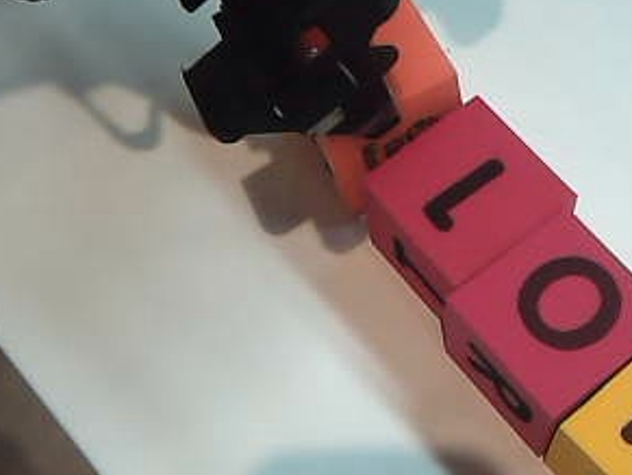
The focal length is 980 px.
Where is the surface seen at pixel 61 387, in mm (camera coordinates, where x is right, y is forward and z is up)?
(-89, 346, -52)

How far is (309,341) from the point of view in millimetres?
342

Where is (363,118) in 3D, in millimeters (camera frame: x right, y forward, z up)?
(15, 316, 37)

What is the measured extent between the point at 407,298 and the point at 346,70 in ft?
0.28

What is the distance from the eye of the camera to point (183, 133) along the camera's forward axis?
38.1cm

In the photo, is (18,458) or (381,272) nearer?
(381,272)

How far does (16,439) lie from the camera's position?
45.00 inches

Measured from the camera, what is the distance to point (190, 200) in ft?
1.21

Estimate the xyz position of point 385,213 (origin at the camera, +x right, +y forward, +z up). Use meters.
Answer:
(0.022, 0.318, 0.008)

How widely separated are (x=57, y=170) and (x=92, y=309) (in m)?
0.06

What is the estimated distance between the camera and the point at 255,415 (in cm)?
33.3

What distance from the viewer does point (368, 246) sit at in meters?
0.35

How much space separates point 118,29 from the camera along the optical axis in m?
0.40

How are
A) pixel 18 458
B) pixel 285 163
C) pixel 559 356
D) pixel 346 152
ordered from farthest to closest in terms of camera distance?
pixel 18 458, pixel 285 163, pixel 346 152, pixel 559 356

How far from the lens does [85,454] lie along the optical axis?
0.34m

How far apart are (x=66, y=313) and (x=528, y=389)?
0.17 m

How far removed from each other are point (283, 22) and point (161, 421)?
0.459ft

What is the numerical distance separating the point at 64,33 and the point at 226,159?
0.09 m

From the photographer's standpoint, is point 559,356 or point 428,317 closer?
point 559,356

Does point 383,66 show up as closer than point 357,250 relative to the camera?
Yes

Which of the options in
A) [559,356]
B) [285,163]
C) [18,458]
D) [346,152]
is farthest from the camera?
[18,458]

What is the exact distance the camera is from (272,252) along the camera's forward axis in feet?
1.17

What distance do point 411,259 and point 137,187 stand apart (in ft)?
0.37
